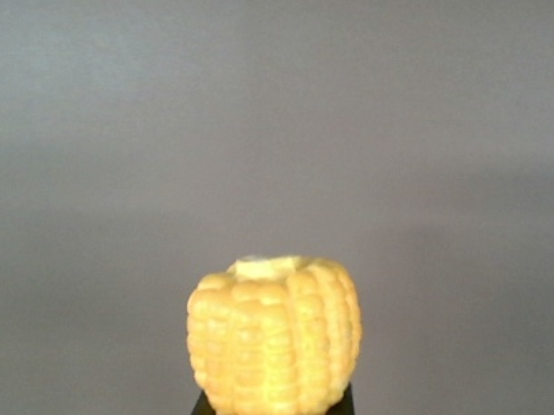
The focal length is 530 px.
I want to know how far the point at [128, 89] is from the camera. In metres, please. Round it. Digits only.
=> 0.35
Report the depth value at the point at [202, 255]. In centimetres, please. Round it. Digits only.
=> 37
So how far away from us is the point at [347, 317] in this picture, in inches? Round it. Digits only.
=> 5
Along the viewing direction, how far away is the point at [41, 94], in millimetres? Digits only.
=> 361
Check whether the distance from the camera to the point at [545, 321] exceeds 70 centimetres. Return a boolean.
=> False
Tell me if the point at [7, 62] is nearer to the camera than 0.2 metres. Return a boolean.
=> False
